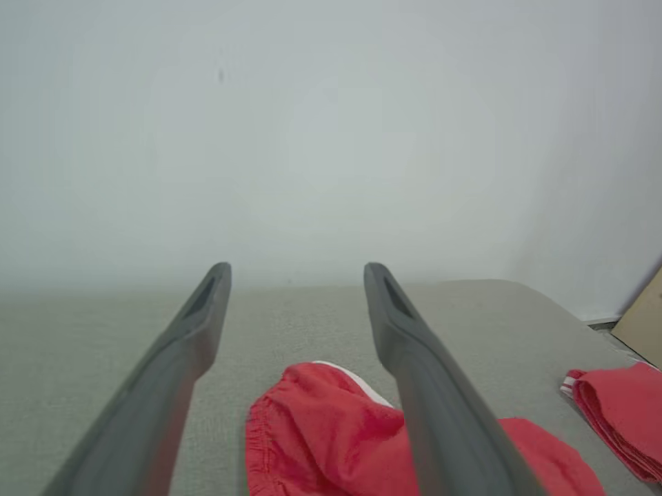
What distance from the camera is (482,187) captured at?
697mm

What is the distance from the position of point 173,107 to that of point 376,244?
418mm

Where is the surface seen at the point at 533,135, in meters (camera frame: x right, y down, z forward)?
(0.390, -0.219, 0.686)

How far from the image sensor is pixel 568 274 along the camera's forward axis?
0.990 metres

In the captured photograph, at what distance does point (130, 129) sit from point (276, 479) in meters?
0.414

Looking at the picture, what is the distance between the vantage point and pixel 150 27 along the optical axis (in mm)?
357

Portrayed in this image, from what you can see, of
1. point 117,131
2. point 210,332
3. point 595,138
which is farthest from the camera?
point 595,138

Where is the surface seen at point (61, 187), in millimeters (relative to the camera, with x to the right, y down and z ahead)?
(-348, -79, 392)

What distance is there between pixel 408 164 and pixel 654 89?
639 millimetres

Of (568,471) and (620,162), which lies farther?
(620,162)

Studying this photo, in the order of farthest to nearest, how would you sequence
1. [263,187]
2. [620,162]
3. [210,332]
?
1. [620,162]
2. [263,187]
3. [210,332]

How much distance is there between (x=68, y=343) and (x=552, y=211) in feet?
3.076

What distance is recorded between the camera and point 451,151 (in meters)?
0.622

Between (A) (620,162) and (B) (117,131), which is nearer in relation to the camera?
(B) (117,131)

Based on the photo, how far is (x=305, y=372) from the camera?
0.819 ft

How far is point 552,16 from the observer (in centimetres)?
57.9

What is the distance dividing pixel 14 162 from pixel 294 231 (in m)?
0.392

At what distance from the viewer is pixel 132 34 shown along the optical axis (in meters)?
0.352

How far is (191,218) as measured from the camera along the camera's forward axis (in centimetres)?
48.4

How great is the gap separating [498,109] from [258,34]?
1.445 feet

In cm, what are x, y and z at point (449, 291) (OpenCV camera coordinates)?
(18.7, 6.9, 56.7)

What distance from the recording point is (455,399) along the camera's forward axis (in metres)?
0.066

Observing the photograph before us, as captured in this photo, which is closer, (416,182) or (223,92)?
(223,92)
